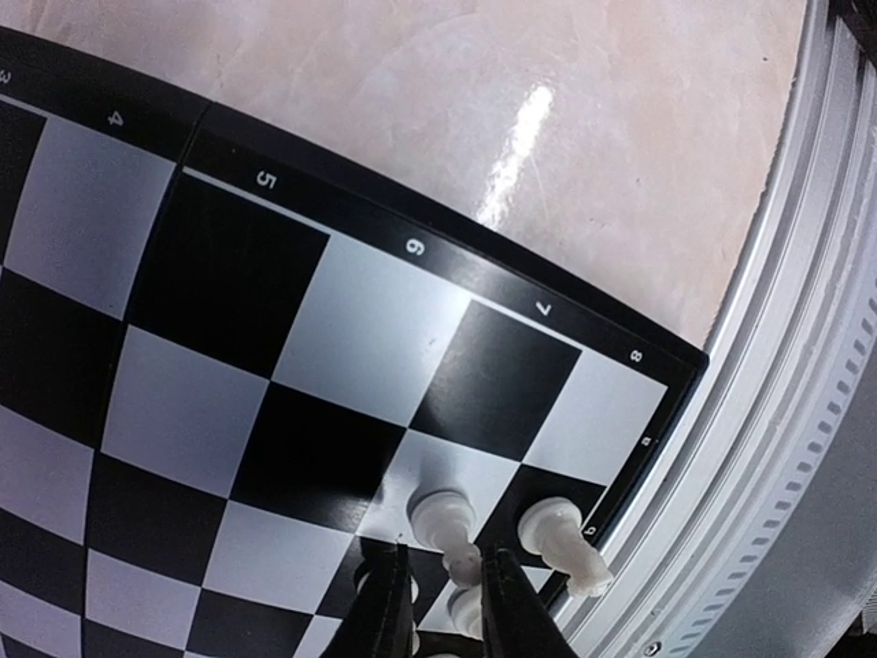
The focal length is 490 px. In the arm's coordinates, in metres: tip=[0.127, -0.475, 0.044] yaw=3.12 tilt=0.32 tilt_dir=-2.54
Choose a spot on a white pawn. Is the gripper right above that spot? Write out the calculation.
White pawn: pixel (550, 528)
Spot straight below the gripper: (441, 558)
Offset right in the image ≈ 0.030 m
Offset up in the image ≈ -0.005 m, ignoring height (the point only appears above the landing spot because of the viewpoint)
Image right, in the arm's axes = (cos(yaw), sin(yaw)) = (cos(3.12), sin(3.12)) = (-1.000, 0.022)
Image up, in the arm's axes = (-sin(yaw), cos(yaw)) = (-0.022, -1.000)
Move = offset right × image right + offset up × image up = 0.030 × (-1.000, 0.022) + (-0.005) × (-0.022, -1.000) = (-0.030, 0.006) m
Target = tip + move = (0.127, -0.475) + (-0.030, 0.006) = (0.097, -0.469) m
Length of the move = √((-0.030)² + 0.006²) = 0.031 m
Lined up (within 0.02 m)? 0.031 ≥ 0.02, so no
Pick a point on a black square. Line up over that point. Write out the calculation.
Black square: pixel (226, 273)
Spot straight below the gripper: (441, 558)
Offset right in the image ≈ -0.036 m
Offset up in the image ≈ 0.062 m
Image right, in the arm's axes = (cos(yaw), sin(yaw)) = (cos(3.12), sin(3.12)) = (-1.000, 0.022)
Image up, in the arm's axes = (-sin(yaw), cos(yaw)) = (-0.022, -1.000)
Move = offset right × image right + offset up × image up = -0.036 × (-1.000, 0.022) + 0.062 × (-0.022, -1.000) = (0.035, -0.063) m
Target = tip + move = (0.127, -0.475) + (0.035, -0.063) = (0.162, -0.538) m
Length of the move = √(0.035² + (-0.063)²) = 0.072 m
Lined up before moving (within 0.02 m)? 0.072 ≥ 0.02, so no
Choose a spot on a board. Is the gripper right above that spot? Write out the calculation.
Board: pixel (263, 348)
Spot straight below the gripper: (441, 558)
Offset right in the image ≈ -0.031 m
Offset up in the image ≈ 0.046 m
Image right, in the arm's axes = (cos(yaw), sin(yaw)) = (cos(3.12), sin(3.12)) = (-1.000, 0.022)
Image up, in the arm's axes = (-sin(yaw), cos(yaw)) = (-0.022, -1.000)
Move = offset right × image right + offset up × image up = -0.031 × (-1.000, 0.022) + 0.046 × (-0.022, -1.000) = (0.030, -0.047) m
Target = tip + move = (0.127, -0.475) + (0.030, -0.047) = (0.157, -0.522) m
Length of the move = √(0.030² + (-0.047)²) = 0.056 m
Lined up (within 0.02 m)? 0.056 ≥ 0.02, so no
